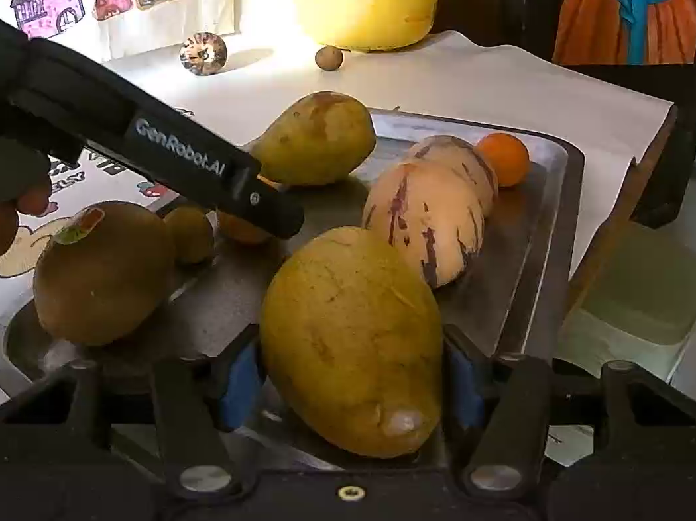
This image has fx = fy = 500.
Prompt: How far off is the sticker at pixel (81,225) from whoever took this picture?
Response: 16.4cm

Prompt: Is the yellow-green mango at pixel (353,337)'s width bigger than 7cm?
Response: nope

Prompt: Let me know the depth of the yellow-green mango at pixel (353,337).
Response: 10.8cm

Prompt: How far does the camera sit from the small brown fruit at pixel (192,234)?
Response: 21.8cm

